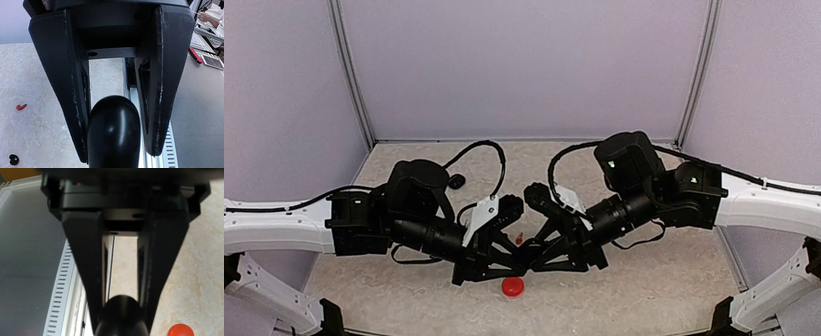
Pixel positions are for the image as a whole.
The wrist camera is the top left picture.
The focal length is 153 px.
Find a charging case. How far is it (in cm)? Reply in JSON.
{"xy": [112, 142], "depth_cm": 5.9}
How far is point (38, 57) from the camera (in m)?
0.511
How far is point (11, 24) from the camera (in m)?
0.563
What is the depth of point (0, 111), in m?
0.356
